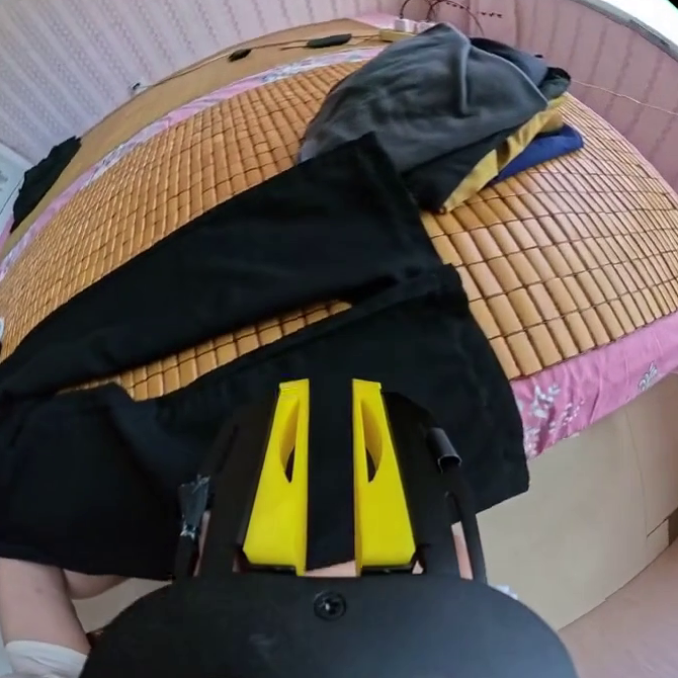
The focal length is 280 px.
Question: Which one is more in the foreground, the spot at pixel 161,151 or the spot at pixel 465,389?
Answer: the spot at pixel 465,389

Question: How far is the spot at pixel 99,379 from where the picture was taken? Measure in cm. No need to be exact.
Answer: 30 centimetres

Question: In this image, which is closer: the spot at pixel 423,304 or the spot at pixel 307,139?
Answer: the spot at pixel 423,304

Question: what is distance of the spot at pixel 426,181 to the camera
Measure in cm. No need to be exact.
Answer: 28 centimetres

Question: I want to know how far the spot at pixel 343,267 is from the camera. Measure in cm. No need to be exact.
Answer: 28 centimetres

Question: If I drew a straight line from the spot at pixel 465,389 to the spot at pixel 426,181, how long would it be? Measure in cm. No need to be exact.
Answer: 21 centimetres

